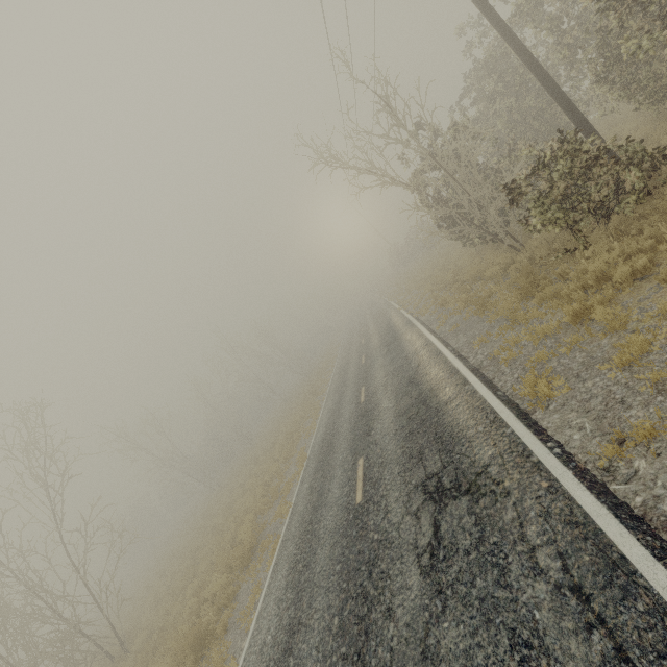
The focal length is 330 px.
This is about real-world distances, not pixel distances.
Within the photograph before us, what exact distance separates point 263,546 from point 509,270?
39.1 ft

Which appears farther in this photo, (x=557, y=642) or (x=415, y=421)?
(x=415, y=421)

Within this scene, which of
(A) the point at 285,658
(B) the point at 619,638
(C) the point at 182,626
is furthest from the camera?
(C) the point at 182,626

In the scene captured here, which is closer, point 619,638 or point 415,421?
point 619,638

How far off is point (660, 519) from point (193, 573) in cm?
1785

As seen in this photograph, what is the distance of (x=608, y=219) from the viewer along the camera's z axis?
7922 mm

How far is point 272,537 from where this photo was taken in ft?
35.7

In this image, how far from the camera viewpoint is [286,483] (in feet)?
47.1

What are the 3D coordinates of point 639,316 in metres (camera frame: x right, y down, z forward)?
(4.76, -0.27, 5.19)

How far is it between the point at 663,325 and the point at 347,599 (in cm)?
627

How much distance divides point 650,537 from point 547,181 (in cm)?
731

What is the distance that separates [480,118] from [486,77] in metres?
1.98

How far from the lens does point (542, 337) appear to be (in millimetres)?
6637

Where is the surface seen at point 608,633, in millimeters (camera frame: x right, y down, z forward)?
(2219, 2422, 2695)

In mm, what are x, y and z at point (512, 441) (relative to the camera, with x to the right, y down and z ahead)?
(2768, 1670, 5164)

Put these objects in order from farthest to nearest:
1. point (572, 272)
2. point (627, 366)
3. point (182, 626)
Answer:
point (182, 626) > point (572, 272) > point (627, 366)

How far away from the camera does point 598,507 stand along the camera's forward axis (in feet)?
11.4

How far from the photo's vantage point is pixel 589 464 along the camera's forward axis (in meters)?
4.02

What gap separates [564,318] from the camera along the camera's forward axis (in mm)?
6293

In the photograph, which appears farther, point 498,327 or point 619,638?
point 498,327

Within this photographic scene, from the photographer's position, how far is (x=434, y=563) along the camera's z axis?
4.53m

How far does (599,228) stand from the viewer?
795cm

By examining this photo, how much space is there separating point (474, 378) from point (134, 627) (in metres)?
21.9
